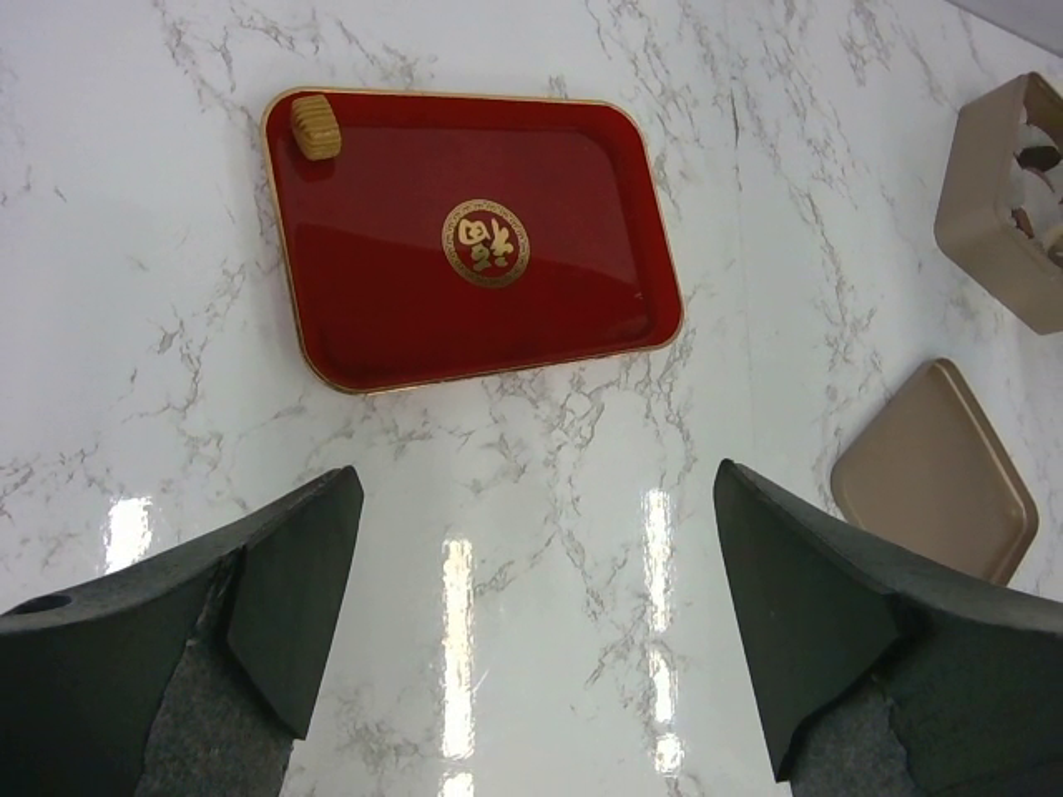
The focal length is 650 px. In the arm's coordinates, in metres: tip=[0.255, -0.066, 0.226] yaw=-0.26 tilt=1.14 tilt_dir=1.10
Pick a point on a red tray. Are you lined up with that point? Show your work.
Red tray: at (477, 233)
Spot straight below the gripper: (371, 516)
Gap right in the image ≈ 0.054 m
Gap up in the image ≈ 0.168 m
Image right, in the arm's axes = (cos(yaw), sin(yaw)) = (cos(-0.26), sin(-0.26)) = (0.966, -0.257)
Image up, in the arm's axes = (-sin(yaw), cos(yaw)) = (0.257, 0.966)
Move = gap right · image right + gap up · image up = 0.054 · (0.966, -0.257) + 0.168 · (0.257, 0.966) = (0.095, 0.148) m
Goal = tip + move = (0.255, -0.066) + (0.095, 0.148) = (0.350, 0.082) m
Length of the move = √(0.095² + 0.148²) = 0.176 m
Lined up (within 0.02 m)? 0.176 ≥ 0.02, so no
